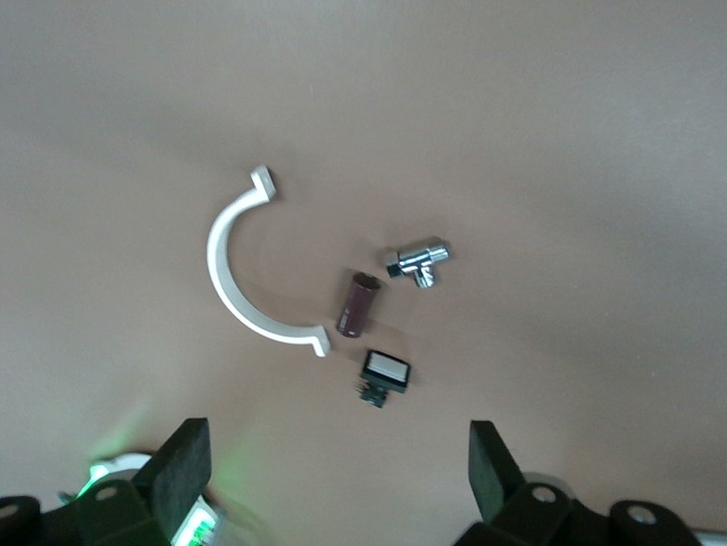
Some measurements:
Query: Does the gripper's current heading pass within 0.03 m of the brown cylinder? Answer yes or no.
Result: yes
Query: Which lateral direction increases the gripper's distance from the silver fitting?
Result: left
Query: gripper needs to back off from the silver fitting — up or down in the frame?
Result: down
